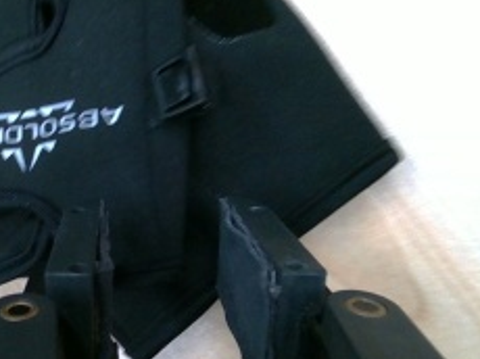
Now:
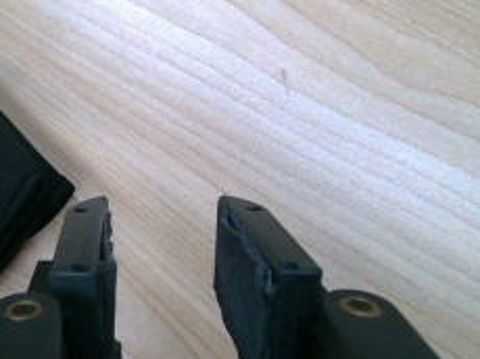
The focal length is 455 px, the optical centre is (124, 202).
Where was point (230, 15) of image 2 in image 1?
out of view
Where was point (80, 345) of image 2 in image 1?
on the gripper
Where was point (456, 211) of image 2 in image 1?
out of view
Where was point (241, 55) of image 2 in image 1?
out of view
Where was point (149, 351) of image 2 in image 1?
out of view
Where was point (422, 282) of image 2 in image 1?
out of view
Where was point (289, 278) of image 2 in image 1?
on the gripper
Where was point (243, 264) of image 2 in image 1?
on the gripper
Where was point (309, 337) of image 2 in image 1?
on the gripper
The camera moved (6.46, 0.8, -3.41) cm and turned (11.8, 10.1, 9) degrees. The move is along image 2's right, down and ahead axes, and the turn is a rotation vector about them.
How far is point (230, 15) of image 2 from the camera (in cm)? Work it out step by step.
In image 1: out of view, so can't triangulate
Depth ≈ 17.1 cm
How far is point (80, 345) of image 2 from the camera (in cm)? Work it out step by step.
In image 1: it moves with the camera, so can't triangulate
Depth ≈ 7.5 cm
